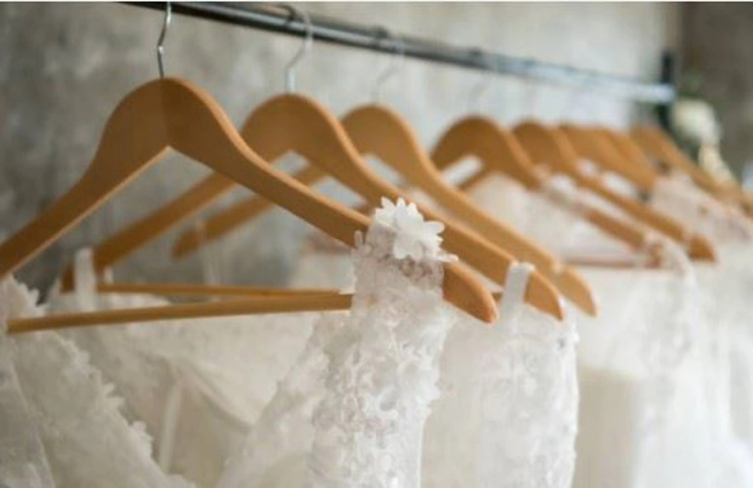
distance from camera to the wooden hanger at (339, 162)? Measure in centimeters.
125.1

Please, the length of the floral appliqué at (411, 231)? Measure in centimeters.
6.0

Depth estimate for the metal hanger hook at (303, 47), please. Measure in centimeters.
134.5

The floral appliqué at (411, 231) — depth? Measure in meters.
1.069

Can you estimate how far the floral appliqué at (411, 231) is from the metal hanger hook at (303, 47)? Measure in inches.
13.1

